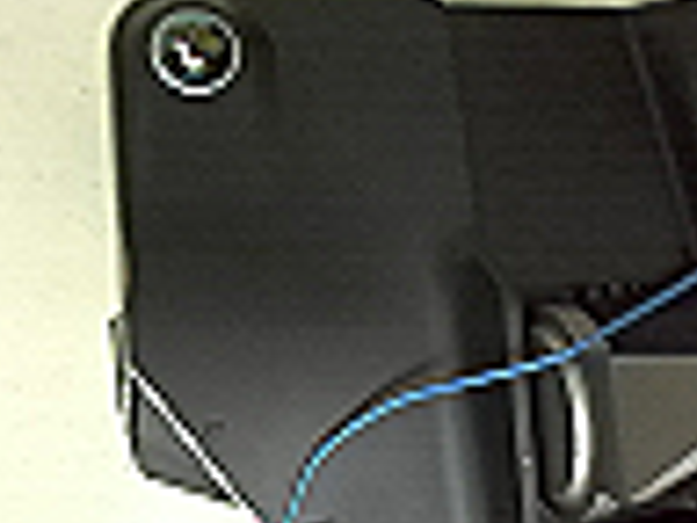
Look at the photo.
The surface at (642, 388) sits 30.6 centimeters from the camera.
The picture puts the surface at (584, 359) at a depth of 33.5 centimeters.
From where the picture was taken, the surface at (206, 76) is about 42.4 centimeters away.
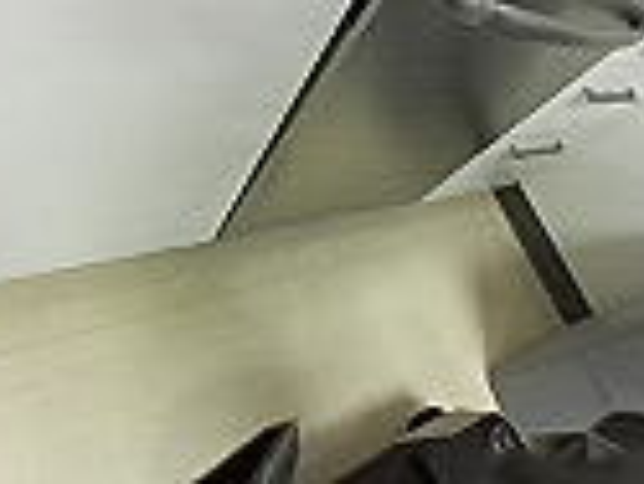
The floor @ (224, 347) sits 101.6 centimeters from the camera.
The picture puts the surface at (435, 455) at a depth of 80.6 centimeters.
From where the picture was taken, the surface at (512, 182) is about 157.9 centimeters away.
